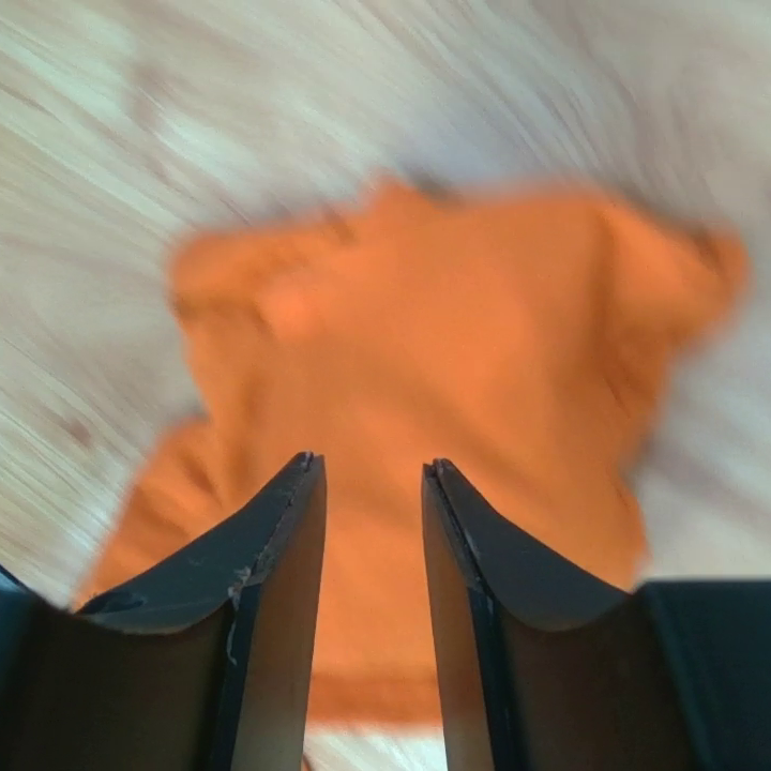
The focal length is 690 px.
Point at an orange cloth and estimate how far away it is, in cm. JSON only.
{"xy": [420, 328], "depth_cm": 23.7}
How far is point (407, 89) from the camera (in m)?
0.24
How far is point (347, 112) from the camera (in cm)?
25.5
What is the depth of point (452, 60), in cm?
23.6
